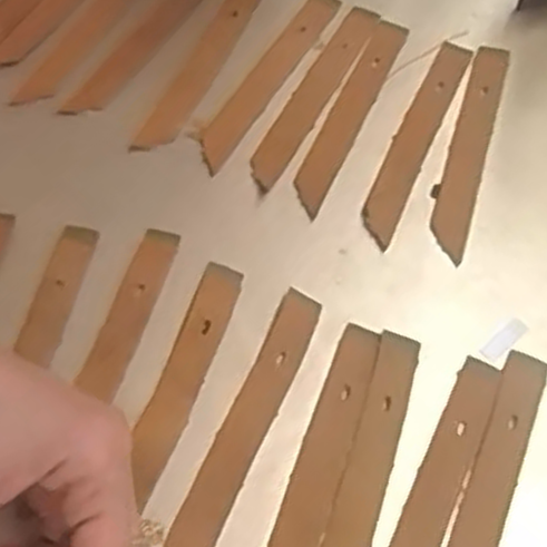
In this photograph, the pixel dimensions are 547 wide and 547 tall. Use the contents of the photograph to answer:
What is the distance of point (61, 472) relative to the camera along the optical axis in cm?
24.4

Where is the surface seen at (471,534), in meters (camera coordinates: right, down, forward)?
(0.072, 0.095, 0.327)

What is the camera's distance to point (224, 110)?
1.321 feet

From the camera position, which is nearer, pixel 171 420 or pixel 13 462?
pixel 13 462

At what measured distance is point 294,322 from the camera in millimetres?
356

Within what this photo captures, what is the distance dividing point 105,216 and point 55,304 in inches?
1.83

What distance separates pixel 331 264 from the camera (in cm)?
37.4

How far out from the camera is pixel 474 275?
1.246 ft

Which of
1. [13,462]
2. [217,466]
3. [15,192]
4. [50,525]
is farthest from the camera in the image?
[15,192]

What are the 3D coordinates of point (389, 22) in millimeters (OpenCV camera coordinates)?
(60, -130, 438)

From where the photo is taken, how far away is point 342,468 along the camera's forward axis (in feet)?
1.099

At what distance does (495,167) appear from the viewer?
1.336 feet

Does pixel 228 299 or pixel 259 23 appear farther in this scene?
pixel 259 23

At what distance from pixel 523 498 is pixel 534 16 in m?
0.252

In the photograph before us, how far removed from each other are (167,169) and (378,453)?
0.154m

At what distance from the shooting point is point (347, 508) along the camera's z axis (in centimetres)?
32.7

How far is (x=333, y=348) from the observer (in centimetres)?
35.4

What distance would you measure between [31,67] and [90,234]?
0.332 ft

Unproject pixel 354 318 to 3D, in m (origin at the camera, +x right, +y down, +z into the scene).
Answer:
(0.033, 0.018, 0.361)

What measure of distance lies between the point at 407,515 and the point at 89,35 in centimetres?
27.0

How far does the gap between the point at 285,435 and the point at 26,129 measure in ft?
0.605

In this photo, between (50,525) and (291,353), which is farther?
(291,353)

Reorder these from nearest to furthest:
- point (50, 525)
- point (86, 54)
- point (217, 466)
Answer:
point (50, 525)
point (217, 466)
point (86, 54)
